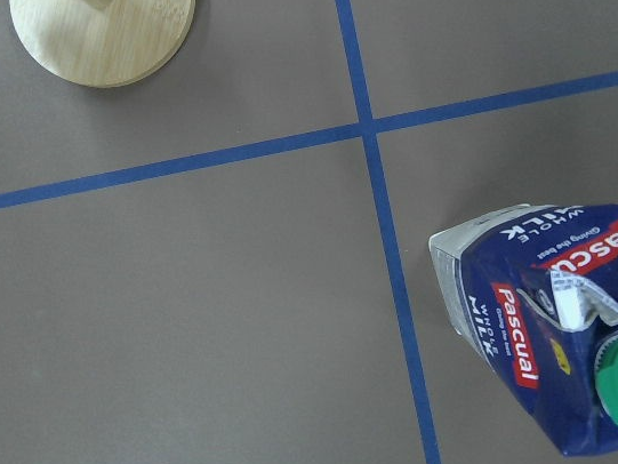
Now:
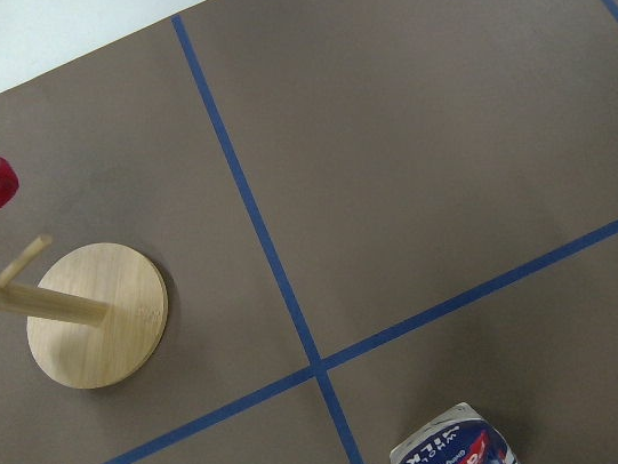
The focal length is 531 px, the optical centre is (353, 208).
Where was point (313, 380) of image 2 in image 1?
[359, 139]
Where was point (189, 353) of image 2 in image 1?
[213, 73]
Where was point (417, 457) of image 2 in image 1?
[519, 229]
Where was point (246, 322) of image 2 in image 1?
[290, 53]
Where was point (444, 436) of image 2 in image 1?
[560, 212]
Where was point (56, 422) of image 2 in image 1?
[38, 116]
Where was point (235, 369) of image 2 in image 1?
[268, 106]
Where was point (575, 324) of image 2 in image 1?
out of view
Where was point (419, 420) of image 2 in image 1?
[471, 211]
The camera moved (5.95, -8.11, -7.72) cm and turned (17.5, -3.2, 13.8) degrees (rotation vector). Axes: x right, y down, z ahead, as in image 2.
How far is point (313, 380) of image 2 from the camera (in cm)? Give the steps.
Same point in image 1: (359, 139)
Lens distortion: small
Without the rotation = (359, 139) rotated by (-17.5, 3.2, -13.8) degrees = (392, 298)
Disparity in y = 298 - 380 = -82 px
Pixels from centre = 298 - 208 = 90 px
Depth = (focal length · move down - pixels from centre · move ahead) / disparity = (531 · (-8.11) - 90 · (-7.72)) / (-82) = (-4306.41 - (-694.8)) / (-82) = -3611.61 / (-82) = 44.0 cm
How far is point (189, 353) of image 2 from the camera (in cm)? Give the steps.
Same point in image 1: (213, 73)
Lens distortion: small
Without the rotation = (213, 73) rotated by (-17.5, 3.2, -13.8) degrees = (239, 270)
Disparity in y = 270 - 353 = -83 px
Pixels from centre = 270 - 208 = 62 px
Depth = (focal length · move down - pixels from centre · move ahead) / disparity = (531 · (-8.11) - 62 · (-7.72)) / (-83) = (-4306.41 - (-478.64)) / (-83) = -3827.77 / (-83) = 46.1 cm
